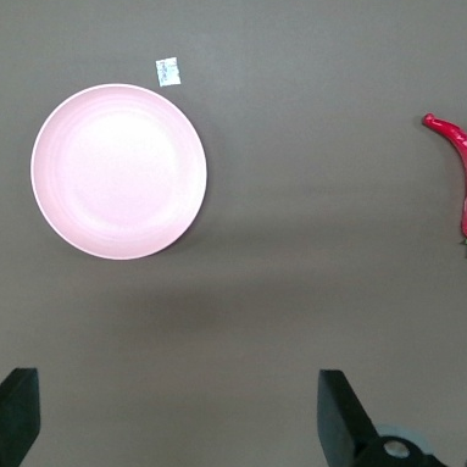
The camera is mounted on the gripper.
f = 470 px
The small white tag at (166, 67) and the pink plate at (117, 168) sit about 12.8 centimetres from each other.
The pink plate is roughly 19.4 centimetres across.
